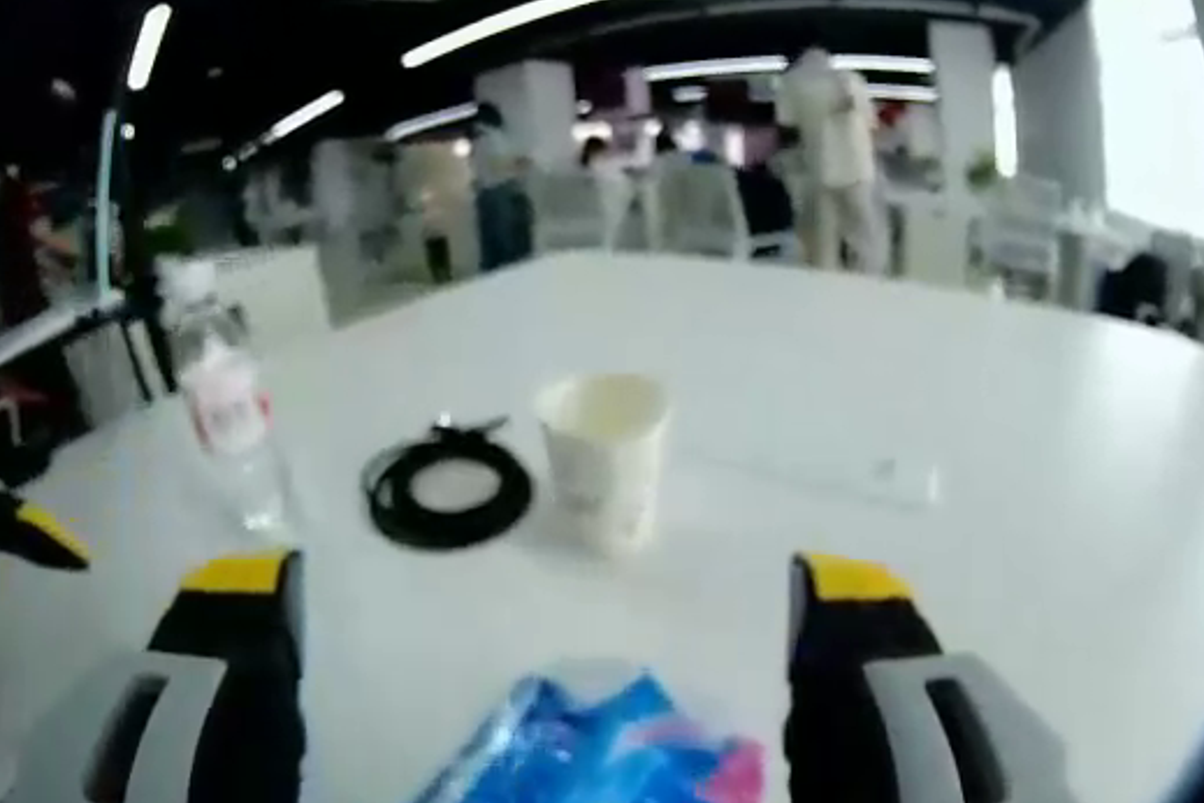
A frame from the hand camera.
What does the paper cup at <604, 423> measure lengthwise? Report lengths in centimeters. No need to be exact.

Approximately 10 cm.

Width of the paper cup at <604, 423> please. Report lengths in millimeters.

Approximately 52 mm.

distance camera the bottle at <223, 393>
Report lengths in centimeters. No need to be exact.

Approximately 25 cm.

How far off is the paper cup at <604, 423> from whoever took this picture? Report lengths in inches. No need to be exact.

Approximately 11 in.

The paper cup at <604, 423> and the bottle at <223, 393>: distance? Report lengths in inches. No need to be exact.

Approximately 9 in.

